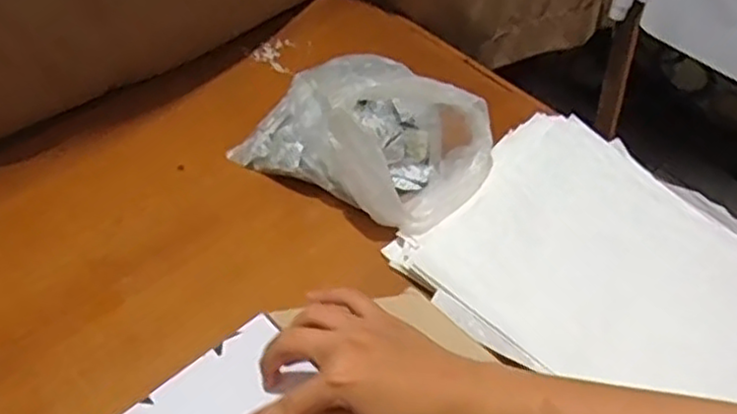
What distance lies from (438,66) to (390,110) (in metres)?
0.150

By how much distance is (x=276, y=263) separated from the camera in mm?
672

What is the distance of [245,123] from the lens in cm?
82.8

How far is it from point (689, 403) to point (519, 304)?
0.810ft

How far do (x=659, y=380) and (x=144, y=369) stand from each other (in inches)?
17.00

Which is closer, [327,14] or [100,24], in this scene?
[100,24]

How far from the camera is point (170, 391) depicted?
0.467m

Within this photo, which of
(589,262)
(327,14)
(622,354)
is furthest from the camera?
(327,14)

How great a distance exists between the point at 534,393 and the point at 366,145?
12.56 inches

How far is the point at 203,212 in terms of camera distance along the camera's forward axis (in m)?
0.716

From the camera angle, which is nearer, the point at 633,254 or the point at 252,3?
the point at 633,254

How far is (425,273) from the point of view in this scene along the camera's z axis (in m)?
0.650

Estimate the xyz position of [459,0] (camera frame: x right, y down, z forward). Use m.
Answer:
(0.121, -0.273, 0.941)

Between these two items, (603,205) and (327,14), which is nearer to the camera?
(603,205)

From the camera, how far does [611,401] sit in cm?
38.6

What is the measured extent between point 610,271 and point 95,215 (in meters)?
0.508

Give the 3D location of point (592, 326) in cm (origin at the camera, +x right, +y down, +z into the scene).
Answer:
(19.5, 10.4, 61.6)

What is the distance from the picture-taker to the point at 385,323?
1.455ft

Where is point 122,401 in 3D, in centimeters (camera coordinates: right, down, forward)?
(-20.3, 16.1, 58.9)

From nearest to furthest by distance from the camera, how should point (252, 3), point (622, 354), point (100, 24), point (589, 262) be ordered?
point (622, 354)
point (589, 262)
point (100, 24)
point (252, 3)

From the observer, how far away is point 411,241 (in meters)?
0.672

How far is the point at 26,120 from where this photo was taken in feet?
2.611

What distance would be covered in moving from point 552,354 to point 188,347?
12.32 inches
